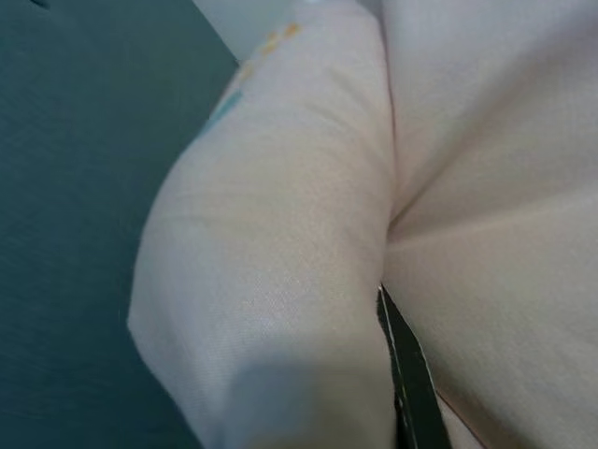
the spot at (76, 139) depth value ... 26.4 centimeters
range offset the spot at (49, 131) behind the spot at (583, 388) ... 18.0 centimeters
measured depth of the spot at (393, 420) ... 6.7 centimeters
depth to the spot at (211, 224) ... 7.3 centimeters
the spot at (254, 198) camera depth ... 7.5 centimeters
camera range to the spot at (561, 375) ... 7.0 centimeters
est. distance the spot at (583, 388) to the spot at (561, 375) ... 0.4 centimeters
